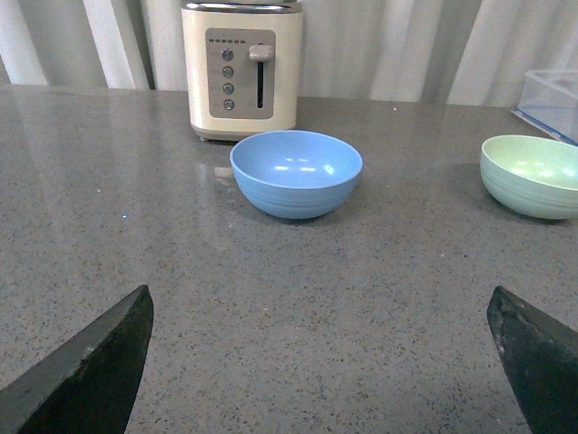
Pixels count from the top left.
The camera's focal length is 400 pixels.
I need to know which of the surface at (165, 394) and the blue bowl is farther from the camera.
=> Probably the blue bowl.
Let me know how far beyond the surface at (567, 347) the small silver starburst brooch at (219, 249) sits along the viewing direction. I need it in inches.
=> This image doesn't seem to have a small silver starburst brooch in it.
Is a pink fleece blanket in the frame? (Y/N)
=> N
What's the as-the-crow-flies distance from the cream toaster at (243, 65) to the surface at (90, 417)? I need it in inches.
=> Looks like 19 in.
